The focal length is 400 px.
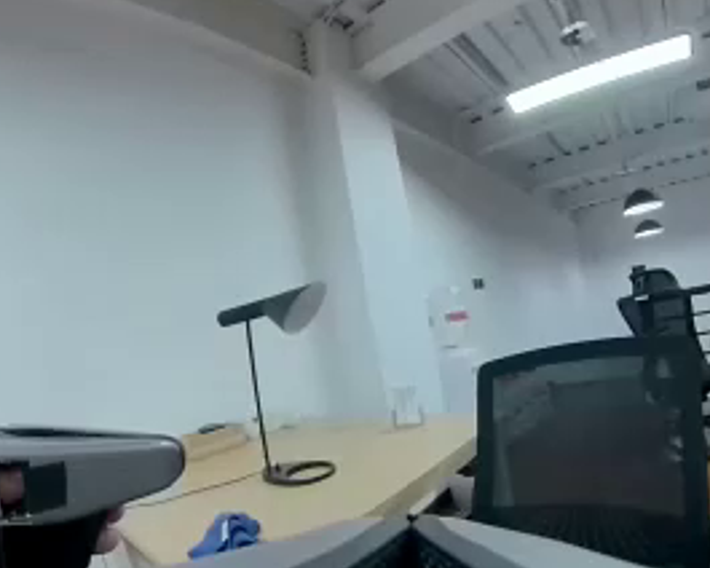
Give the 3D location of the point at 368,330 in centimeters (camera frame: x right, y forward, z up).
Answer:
(6.2, 195.3, -22.6)

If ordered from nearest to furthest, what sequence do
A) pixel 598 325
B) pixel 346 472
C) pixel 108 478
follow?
1. pixel 108 478
2. pixel 346 472
3. pixel 598 325

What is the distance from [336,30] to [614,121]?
3.071 m

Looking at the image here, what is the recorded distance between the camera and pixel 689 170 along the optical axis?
365.6 centimetres

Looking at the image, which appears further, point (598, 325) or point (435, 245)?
point (598, 325)

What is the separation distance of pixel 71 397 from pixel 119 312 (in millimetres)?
338

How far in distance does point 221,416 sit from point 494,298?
103.42 inches

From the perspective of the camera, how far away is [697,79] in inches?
93.98

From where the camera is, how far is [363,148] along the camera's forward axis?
2192mm

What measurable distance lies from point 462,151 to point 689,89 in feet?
6.997

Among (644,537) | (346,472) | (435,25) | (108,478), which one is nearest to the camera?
(108,478)

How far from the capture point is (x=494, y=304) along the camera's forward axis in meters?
3.435

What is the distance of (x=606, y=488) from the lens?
59.6 centimetres

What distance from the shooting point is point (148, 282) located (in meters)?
1.498

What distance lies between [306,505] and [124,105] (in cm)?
164.3

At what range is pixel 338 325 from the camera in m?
2.060

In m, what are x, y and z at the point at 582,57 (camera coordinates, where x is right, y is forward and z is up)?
(1.663, 2.608, 1.784)

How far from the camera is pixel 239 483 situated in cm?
102.0

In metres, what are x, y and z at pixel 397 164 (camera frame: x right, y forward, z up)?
(0.243, 2.385, 0.715)

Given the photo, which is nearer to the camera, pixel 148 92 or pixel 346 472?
pixel 346 472

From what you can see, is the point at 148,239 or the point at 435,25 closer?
the point at 148,239

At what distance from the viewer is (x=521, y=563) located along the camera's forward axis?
0.071 m

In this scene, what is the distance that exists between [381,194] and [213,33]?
1.174 meters
